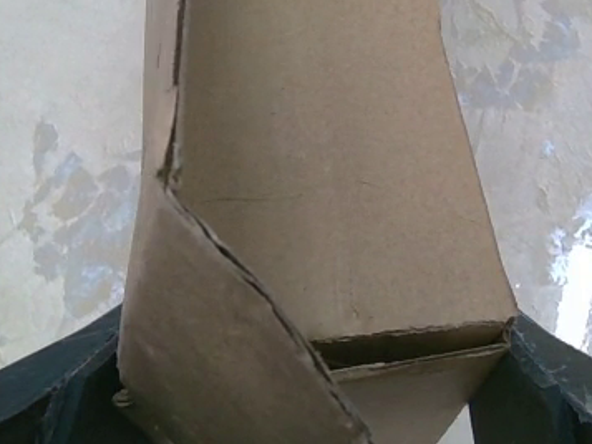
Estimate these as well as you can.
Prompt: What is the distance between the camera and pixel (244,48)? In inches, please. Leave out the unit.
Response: 5.0

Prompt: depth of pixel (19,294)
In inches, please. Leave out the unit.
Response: 12.8

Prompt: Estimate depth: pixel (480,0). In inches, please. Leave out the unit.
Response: 14.6

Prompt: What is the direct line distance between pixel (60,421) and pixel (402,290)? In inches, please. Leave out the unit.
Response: 2.1

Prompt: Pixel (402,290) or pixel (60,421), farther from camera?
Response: pixel (402,290)

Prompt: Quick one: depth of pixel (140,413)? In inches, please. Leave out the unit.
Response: 4.3

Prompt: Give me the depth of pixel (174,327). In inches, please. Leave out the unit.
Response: 3.6

